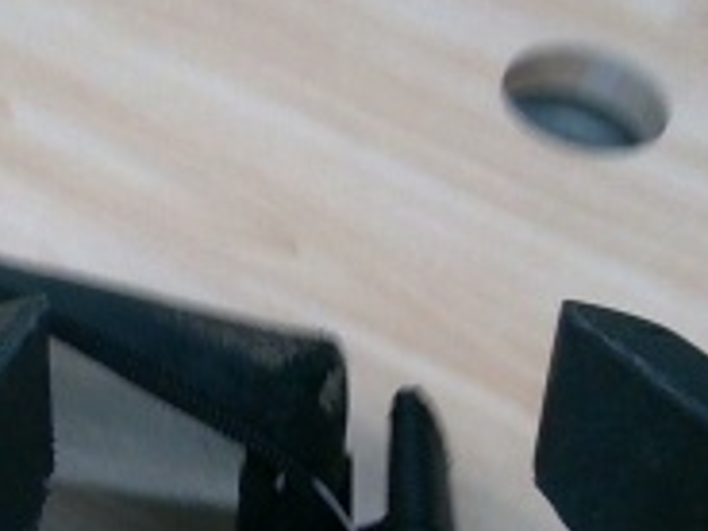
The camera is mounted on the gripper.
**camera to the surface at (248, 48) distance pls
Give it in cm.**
About 27.2 centimeters from the camera.

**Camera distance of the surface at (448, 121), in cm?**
Approximately 26.1 centimeters.

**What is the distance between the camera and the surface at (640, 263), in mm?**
About 235 millimeters.

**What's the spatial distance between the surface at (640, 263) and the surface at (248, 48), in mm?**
Estimated: 134 millimeters.

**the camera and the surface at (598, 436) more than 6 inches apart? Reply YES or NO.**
NO.

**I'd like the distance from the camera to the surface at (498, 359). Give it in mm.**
About 208 millimeters.

